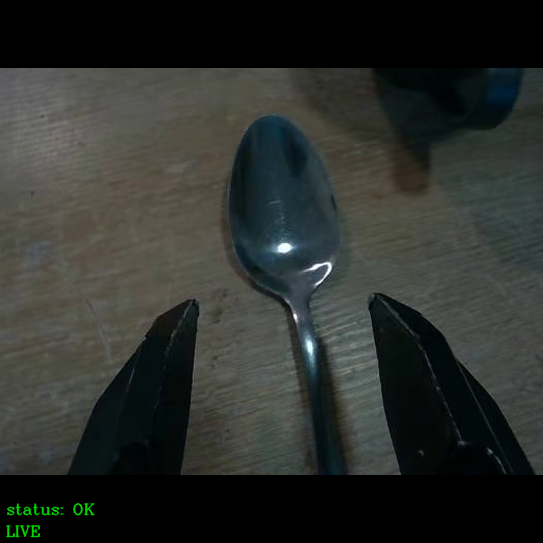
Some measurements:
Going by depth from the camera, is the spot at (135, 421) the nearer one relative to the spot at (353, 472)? Yes.
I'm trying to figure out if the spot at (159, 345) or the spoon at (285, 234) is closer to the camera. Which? The spot at (159, 345).
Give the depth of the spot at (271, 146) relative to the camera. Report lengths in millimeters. Approximately 149 mm.
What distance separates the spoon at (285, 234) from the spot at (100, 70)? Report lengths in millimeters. Approximately 119 mm.
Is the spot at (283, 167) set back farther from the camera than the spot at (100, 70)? No.
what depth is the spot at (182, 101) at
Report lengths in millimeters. Approximately 177 mm.
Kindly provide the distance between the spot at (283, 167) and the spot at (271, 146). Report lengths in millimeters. Approximately 9 mm.
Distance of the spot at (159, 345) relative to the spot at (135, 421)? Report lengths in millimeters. Approximately 17 mm.
